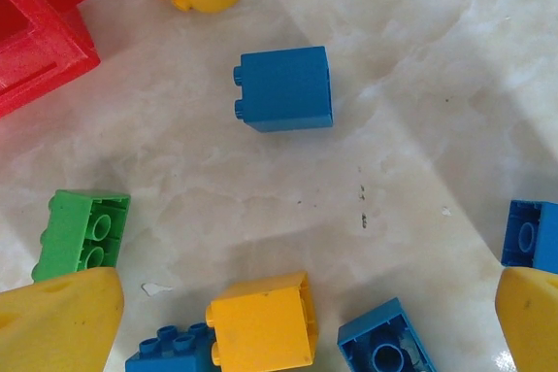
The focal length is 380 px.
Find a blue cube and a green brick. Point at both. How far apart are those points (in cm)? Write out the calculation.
Blue cube: pixel (284, 88), depth: about 16.9 cm
Green brick: pixel (82, 231), depth: about 17.1 cm
Gap across the image: about 11.2 cm
Depth gap = 17.1 - 16.9 = 0.2 cm
Distance = sqrt(gap across the image^2 + depth gap^2) = sqrt(11.2^2 + 0.2^2) = 11.2 cm
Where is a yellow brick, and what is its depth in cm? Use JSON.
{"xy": [262, 323], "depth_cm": 15.8}
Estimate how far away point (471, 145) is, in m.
0.188
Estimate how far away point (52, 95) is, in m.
0.216
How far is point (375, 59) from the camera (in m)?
0.198
